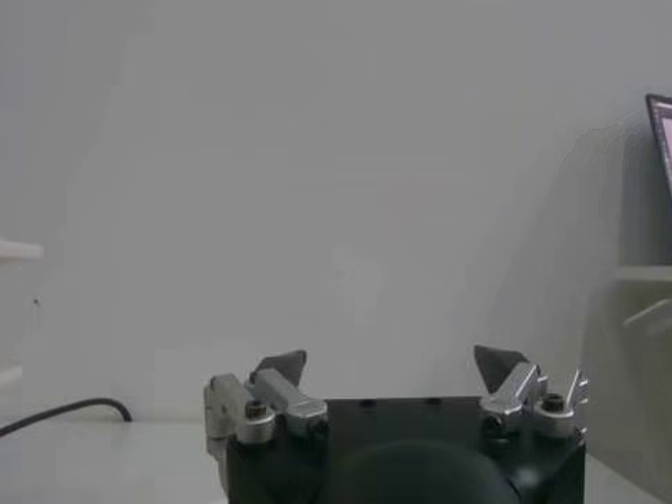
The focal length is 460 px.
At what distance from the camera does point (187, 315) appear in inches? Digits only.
21.5
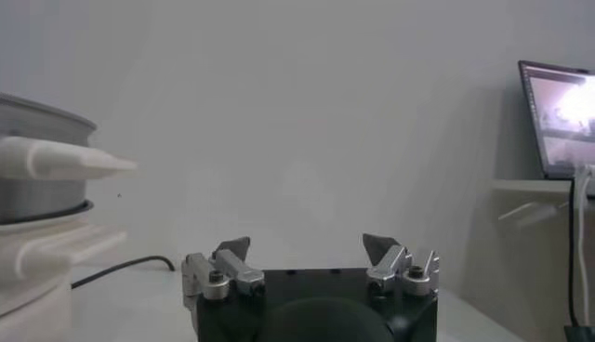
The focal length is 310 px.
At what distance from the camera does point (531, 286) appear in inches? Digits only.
25.4
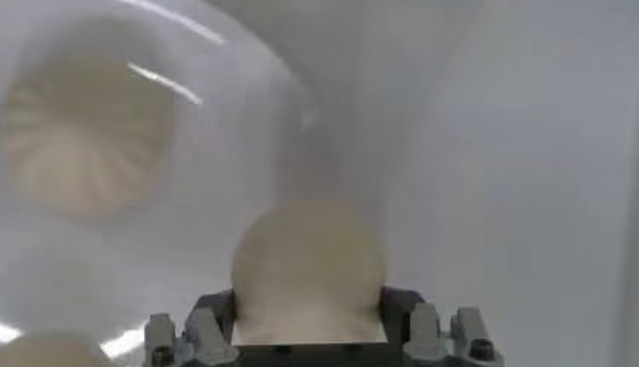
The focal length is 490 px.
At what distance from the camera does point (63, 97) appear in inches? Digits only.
9.2
